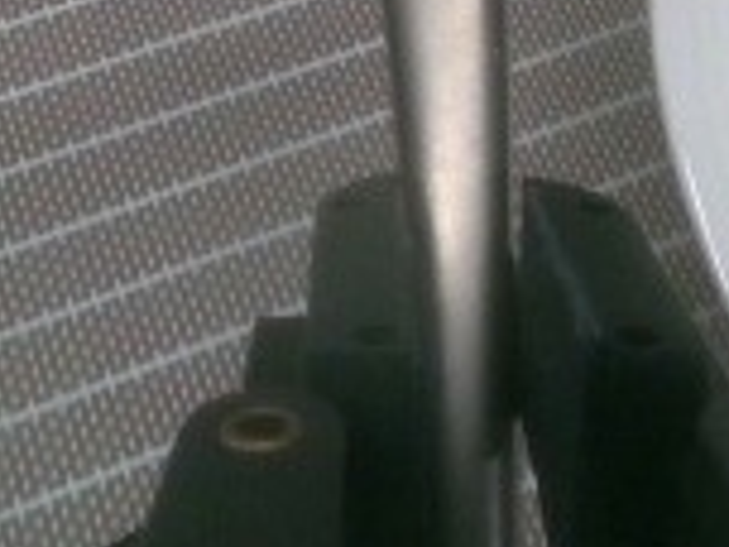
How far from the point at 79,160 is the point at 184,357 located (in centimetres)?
3.6

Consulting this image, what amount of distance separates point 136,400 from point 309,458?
94 mm

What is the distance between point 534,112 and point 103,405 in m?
0.083

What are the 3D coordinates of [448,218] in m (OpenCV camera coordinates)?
(0.007, -0.005, 0.093)

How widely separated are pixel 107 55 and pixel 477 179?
0.097 m

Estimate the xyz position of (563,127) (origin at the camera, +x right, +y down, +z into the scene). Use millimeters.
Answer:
(33, -25, 173)

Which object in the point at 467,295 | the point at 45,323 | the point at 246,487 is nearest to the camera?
the point at 246,487

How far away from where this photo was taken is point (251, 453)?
2.70 inches

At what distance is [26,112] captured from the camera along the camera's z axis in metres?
0.167

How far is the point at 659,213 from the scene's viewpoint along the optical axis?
170mm

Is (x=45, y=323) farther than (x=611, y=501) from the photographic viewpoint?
Yes

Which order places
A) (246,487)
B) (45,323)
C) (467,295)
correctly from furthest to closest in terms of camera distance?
1. (45,323)
2. (467,295)
3. (246,487)

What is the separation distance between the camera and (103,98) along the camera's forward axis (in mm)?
168

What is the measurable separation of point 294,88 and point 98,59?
0.033 metres

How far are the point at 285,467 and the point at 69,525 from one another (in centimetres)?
9.5

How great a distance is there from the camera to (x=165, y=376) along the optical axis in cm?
15.8

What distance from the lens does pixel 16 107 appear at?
0.547 ft

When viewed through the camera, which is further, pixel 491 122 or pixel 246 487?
pixel 491 122

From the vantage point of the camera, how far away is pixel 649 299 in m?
0.081

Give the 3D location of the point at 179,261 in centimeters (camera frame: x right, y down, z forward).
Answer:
(-2.9, -0.2, 16.2)

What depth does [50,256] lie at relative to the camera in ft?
0.529

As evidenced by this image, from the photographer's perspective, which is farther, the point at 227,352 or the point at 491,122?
the point at 227,352

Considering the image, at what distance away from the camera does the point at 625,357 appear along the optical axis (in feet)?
0.244
